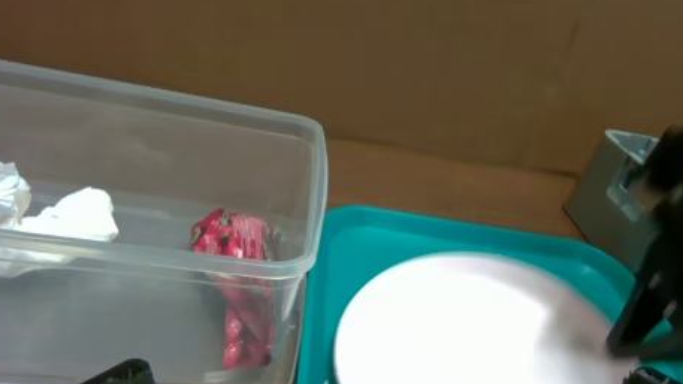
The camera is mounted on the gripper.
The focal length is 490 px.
Depth of point [428, 41] minus depth of point [100, 200] in cm? -> 22.3 cm
Of point [174, 253] and point [248, 209], which is a longer way from the camera? -> point [248, 209]
What is the depth value of point [99, 336] in cm? -> 25.6 cm
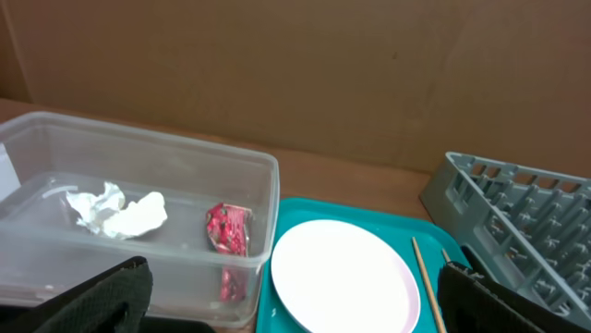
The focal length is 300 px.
Depth of point [535, 179] minus depth of point [380, 282] in cm? -> 19.7 cm
What is the depth value of point [203, 269] in cm? -> 26.7 cm
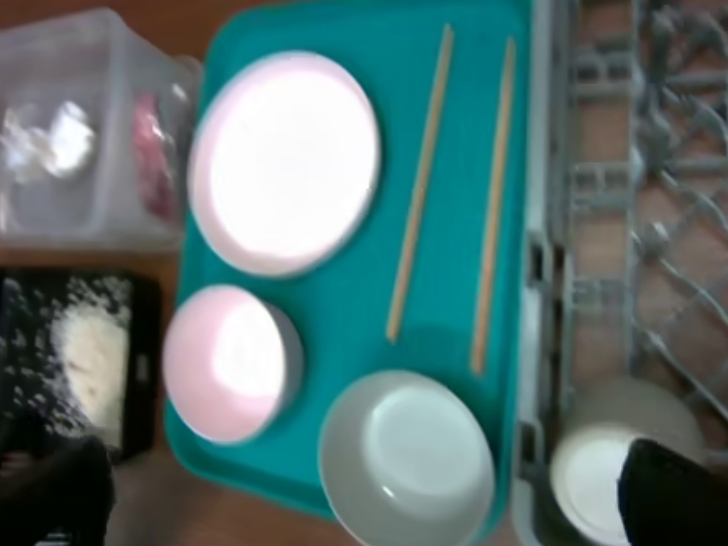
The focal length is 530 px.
Depth of point [145, 245] minus depth of point [617, 400] in cm? -> 24.3 cm
What is the depth value of point [87, 182] in cm? -> 57.1 cm
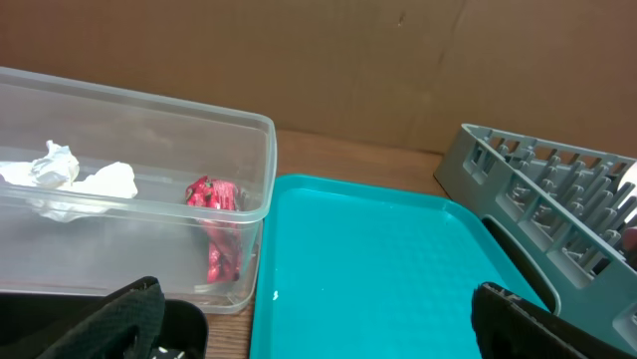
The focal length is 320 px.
Depth of point [292, 179] minus depth of point [264, 293] in cm? -> 16.1 cm
What is the depth value of point [447, 159] in cm? -> 55.8 cm
